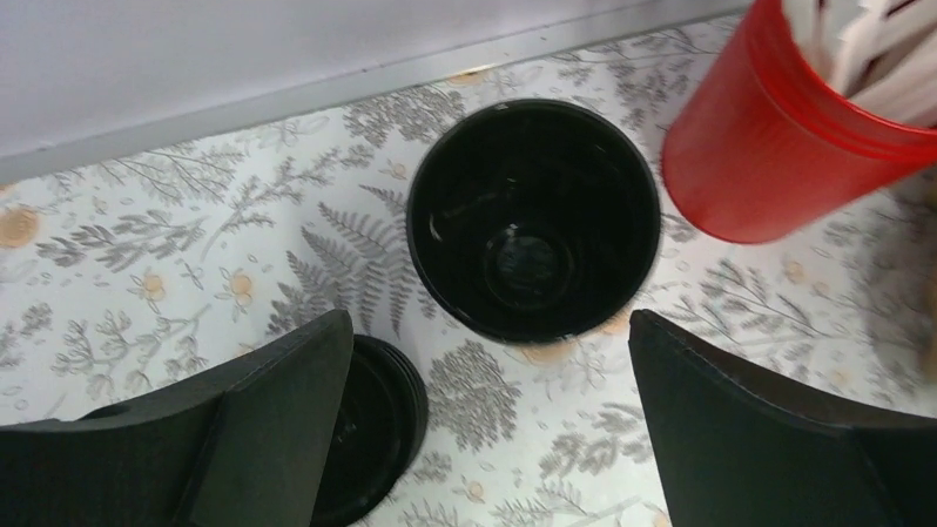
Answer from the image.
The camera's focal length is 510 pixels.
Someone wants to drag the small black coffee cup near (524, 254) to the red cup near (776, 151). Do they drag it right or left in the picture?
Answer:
right
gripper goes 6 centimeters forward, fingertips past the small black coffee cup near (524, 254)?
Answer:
nope
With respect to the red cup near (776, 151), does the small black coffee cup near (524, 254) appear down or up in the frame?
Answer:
down
